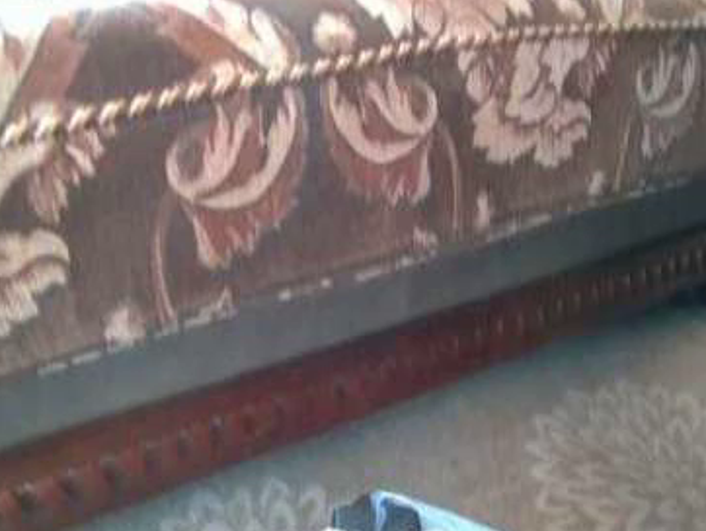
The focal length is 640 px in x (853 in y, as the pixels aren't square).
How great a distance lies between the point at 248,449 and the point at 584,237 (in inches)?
22.09

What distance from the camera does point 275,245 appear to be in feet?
1.975

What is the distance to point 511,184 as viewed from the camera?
0.735 meters

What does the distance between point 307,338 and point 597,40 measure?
17.45 inches

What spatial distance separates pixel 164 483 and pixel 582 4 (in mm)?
652

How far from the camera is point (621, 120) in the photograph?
0.818m

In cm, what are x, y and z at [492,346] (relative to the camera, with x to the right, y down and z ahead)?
(20.0, 8.7, 91.2)

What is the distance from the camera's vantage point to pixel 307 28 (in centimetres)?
61.1

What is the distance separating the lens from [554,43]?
29.54 inches

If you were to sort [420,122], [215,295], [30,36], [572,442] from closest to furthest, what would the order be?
[30,36], [215,295], [420,122], [572,442]

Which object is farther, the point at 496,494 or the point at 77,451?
the point at 496,494

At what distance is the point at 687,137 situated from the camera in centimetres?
89.1

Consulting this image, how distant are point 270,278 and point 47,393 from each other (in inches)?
9.33

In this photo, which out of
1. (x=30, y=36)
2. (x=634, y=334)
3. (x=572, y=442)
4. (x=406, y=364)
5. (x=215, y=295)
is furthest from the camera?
(x=634, y=334)

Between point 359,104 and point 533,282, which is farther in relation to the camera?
point 533,282

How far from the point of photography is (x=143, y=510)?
0.793m

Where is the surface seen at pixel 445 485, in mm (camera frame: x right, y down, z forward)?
(126, 225, 860)

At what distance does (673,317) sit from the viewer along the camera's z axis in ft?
4.059

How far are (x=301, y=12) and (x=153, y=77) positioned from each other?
157 mm

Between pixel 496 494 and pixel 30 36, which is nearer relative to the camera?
pixel 30 36

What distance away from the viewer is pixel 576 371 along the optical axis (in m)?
1.080

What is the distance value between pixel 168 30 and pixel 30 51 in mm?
112

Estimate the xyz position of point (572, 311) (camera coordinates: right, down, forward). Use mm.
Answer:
(343, 54, 997)
